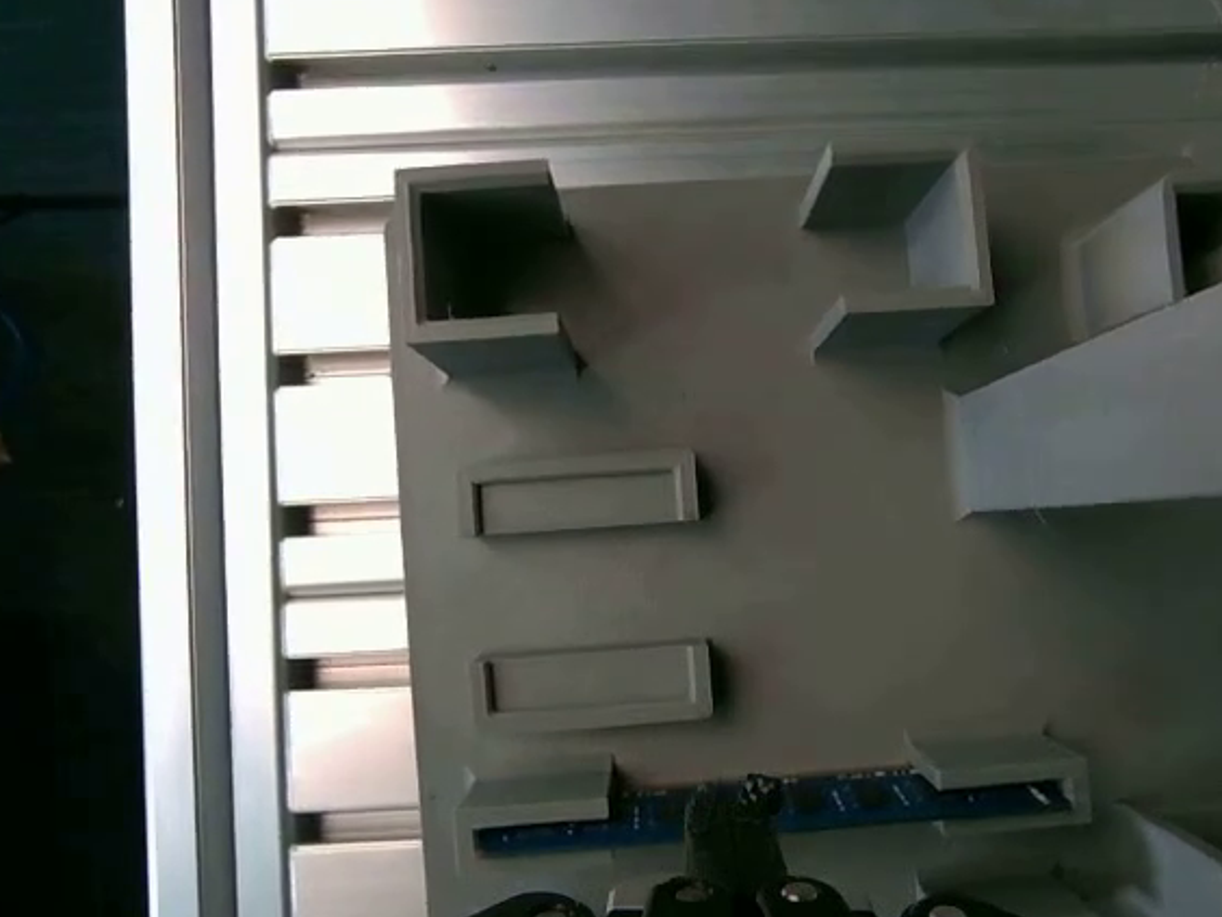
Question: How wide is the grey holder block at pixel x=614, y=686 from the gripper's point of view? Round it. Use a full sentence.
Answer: The physical width of the grey holder block at pixel x=614, y=686 comes out to 0.02 m.

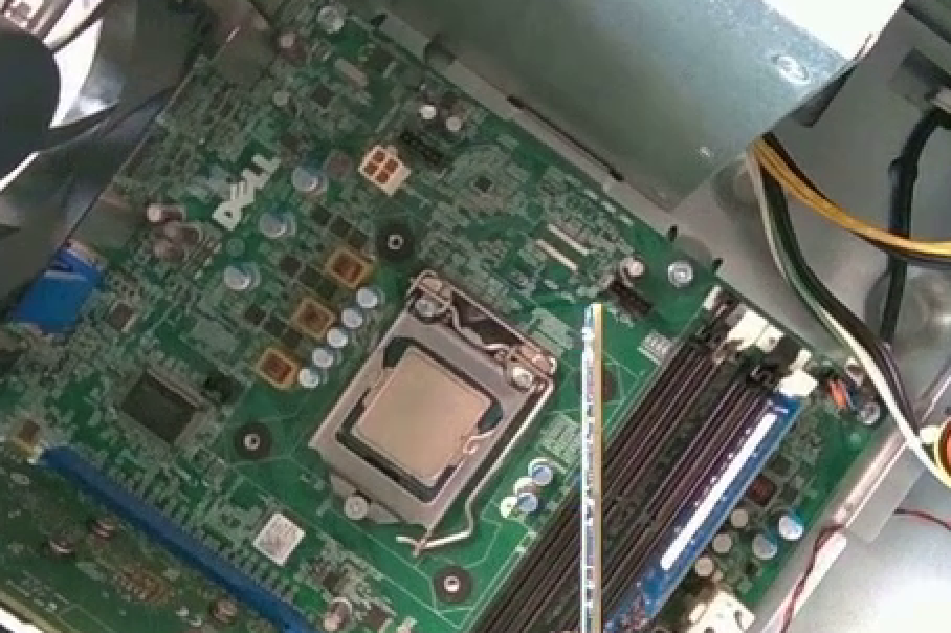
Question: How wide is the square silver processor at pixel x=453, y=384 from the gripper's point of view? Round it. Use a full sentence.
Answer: The physical width of the square silver processor at pixel x=453, y=384 comes out to 0.05 m.

